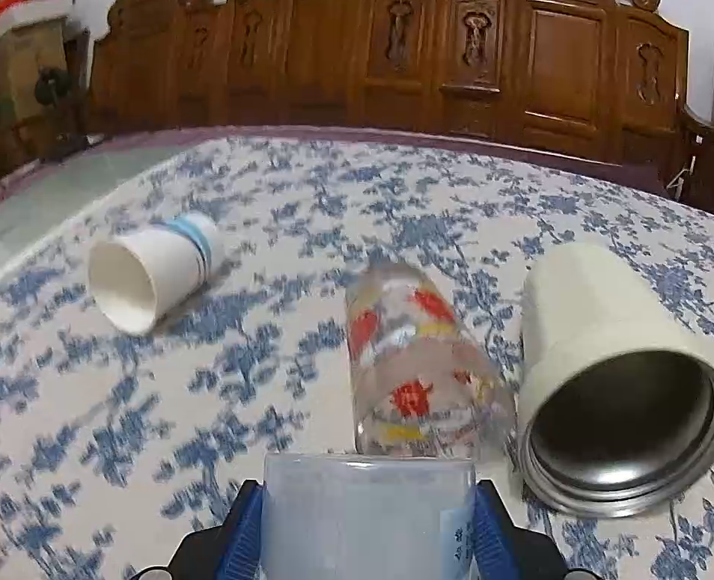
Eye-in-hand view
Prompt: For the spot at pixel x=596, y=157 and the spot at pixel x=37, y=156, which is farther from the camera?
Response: the spot at pixel x=37, y=156

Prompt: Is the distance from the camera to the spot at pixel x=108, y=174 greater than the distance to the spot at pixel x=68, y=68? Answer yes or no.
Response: no

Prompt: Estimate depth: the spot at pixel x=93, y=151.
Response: 1.38 m

